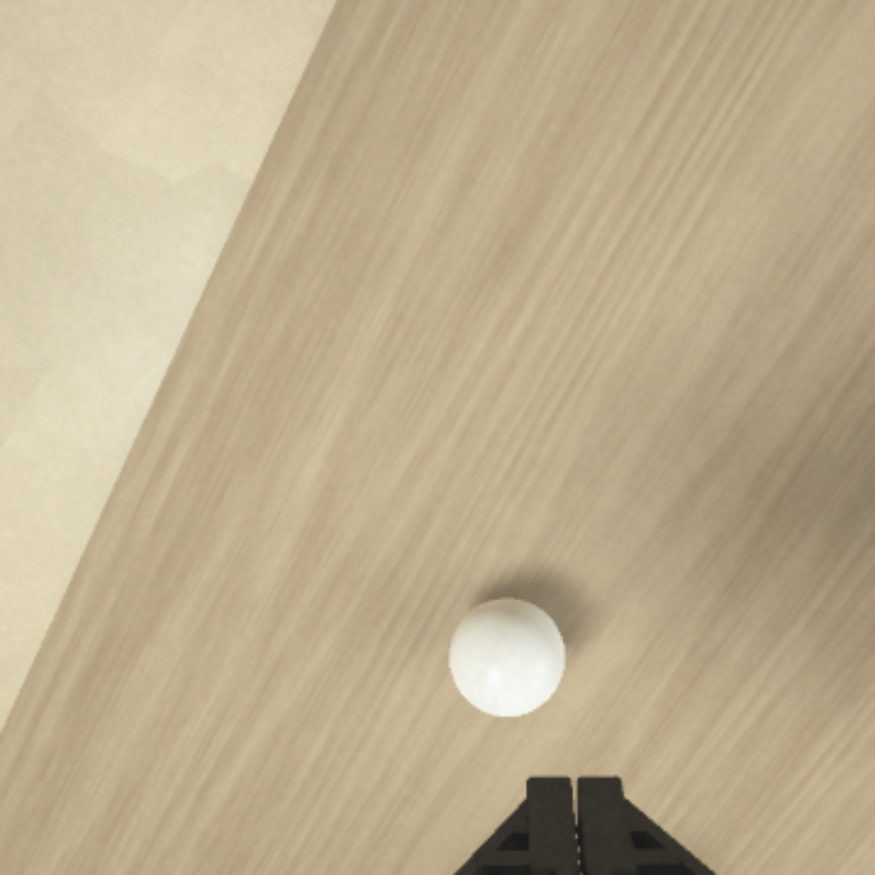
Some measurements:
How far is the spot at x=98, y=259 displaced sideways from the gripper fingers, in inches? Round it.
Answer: 4 in to the left
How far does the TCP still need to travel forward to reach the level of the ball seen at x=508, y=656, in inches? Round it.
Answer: roughly 2 in
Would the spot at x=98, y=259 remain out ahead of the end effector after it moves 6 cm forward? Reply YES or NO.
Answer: YES
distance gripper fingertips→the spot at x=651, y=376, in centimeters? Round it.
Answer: roughly 10 cm
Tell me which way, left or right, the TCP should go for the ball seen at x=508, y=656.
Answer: left
